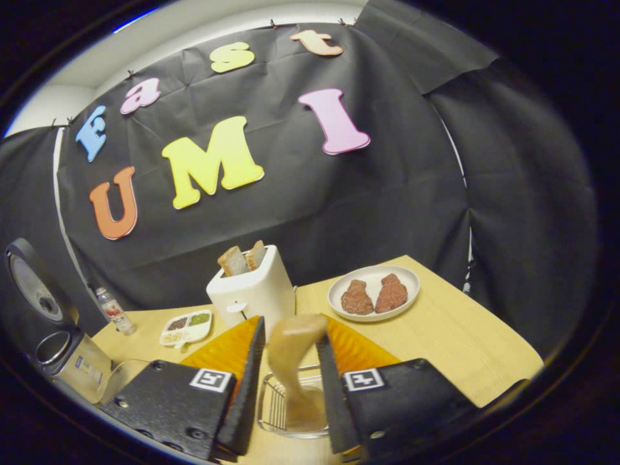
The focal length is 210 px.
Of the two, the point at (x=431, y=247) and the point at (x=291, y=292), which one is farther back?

The point at (x=431, y=247) is the farther one.

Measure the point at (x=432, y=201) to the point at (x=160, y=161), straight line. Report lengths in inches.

41.2 in

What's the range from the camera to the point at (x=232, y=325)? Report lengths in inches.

I'd say 13.3 in.

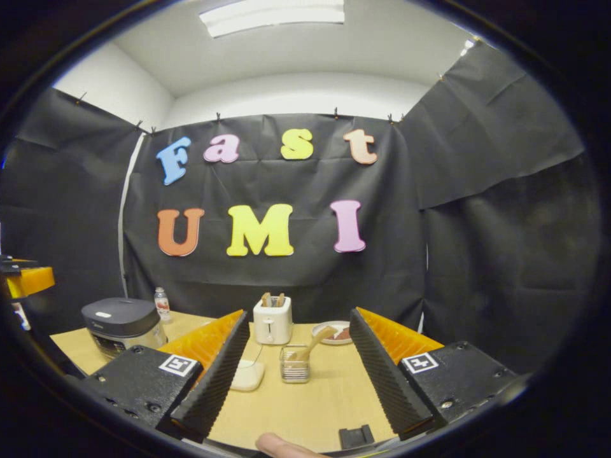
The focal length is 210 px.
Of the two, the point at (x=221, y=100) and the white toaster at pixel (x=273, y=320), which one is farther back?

The point at (x=221, y=100) is the farther one.

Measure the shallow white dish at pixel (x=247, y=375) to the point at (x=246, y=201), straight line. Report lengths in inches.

37.2 in

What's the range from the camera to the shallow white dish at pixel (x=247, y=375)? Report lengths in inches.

I'd say 15.5 in.

